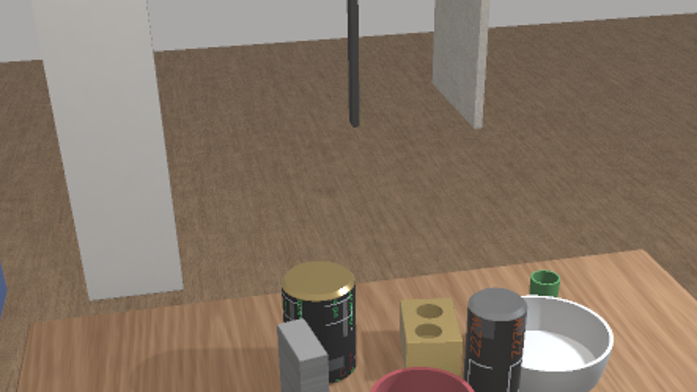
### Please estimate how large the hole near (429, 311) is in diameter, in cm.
2.9

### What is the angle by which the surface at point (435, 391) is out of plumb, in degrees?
4

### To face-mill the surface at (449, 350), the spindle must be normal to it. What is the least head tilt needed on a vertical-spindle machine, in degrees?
89

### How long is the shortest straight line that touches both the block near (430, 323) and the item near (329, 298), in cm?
5.0

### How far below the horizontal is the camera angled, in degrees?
25

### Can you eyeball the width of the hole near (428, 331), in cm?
2.8

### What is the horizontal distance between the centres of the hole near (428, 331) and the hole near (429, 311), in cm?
3.8

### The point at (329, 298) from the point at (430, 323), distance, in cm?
13.1

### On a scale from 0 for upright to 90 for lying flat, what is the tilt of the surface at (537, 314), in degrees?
10

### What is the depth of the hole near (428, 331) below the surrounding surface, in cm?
1.5

